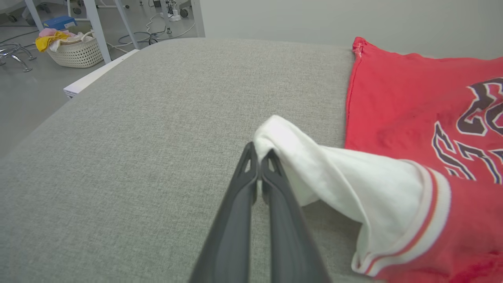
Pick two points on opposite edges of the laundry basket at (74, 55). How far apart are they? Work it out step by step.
True size ≈ 13.8 cm
Edge pixels: (72, 41), (76, 67)
Size in the image = √((76 - 72)² + (67 - 41)²) = 26 px
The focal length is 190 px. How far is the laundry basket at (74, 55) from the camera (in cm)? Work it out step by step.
Depth = focal length · true size / size in the image = 190 · 13.8 / 26 = 100.8 cm
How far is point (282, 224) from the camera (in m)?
0.06
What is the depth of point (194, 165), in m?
0.17
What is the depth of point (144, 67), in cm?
31.1
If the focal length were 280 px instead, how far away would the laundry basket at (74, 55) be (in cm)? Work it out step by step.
Depth = focal length · true size / size in the image = 280 · 13.8 / 26 = 148.6 cm
